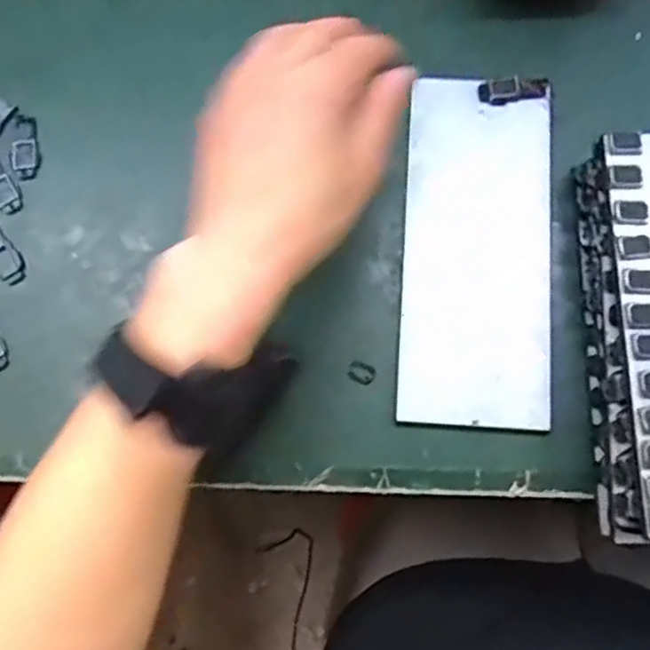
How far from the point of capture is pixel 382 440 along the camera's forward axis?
14.09 inches

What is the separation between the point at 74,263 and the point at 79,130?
81 mm

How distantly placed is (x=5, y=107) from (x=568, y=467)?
0.382m

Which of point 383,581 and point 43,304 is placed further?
point 383,581

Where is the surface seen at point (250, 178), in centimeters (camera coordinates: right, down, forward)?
(-3.1, -6.0, 27.8)

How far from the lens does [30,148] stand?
1.307 feet

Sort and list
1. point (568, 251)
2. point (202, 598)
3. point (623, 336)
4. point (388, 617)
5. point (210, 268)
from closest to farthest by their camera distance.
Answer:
point (210, 268) → point (623, 336) → point (568, 251) → point (388, 617) → point (202, 598)

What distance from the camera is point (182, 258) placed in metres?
0.276

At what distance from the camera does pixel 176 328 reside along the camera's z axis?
26.6cm

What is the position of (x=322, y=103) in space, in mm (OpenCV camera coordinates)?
(-1, -94, 286)

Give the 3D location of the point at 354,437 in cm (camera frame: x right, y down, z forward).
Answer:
(1.6, 6.0, 35.8)

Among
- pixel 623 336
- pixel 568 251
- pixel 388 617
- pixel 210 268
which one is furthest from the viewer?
pixel 388 617

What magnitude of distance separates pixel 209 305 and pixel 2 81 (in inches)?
9.72

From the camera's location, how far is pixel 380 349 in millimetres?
367

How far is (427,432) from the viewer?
14.09 inches

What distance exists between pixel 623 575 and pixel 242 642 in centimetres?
69.4

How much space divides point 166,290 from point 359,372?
13.1 cm

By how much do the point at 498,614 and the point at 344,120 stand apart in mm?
334

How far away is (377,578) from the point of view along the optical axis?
0.503 m

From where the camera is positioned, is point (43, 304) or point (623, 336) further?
point (43, 304)

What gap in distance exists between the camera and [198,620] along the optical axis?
3.321 ft

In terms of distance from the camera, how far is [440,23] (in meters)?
0.429

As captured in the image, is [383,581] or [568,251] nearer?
[568,251]
